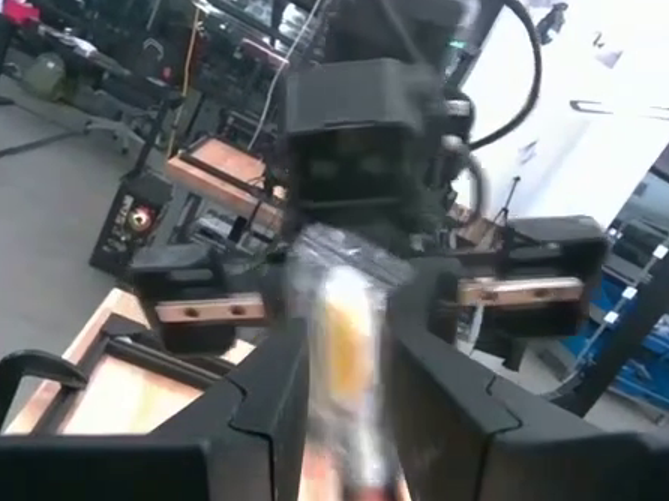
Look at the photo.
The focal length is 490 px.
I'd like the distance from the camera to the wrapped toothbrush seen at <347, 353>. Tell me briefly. 0.106m from the camera.
